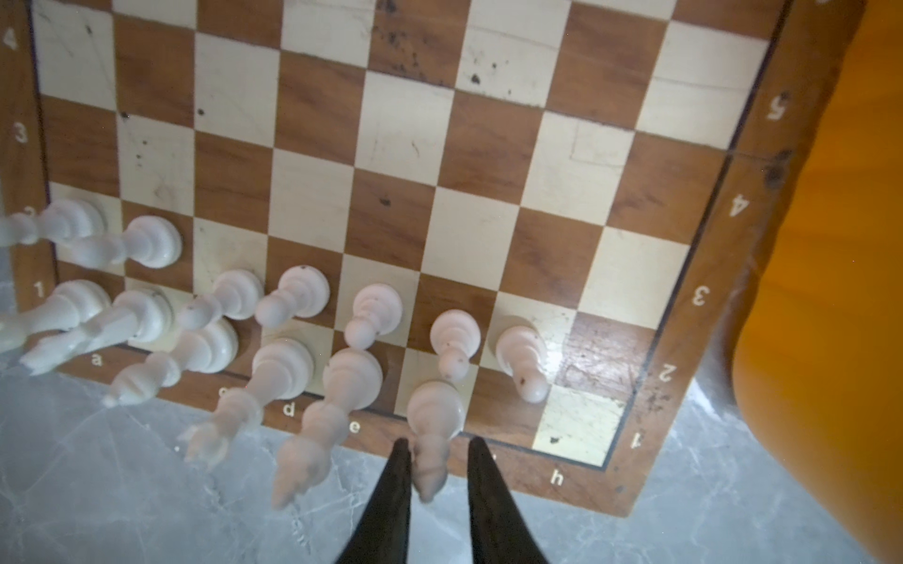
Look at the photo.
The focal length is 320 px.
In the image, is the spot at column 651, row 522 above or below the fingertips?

The spot at column 651, row 522 appears below the fingertips in the image.

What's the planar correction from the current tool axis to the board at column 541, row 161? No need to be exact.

Needs 1 in right and 3 in up to point at the board at column 541, row 161.

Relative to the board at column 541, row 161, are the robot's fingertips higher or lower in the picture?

In the picture, the robot's fingertips appear lower than the board at column 541, row 161.

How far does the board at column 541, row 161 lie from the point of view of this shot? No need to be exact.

Its depth is about 4 in.

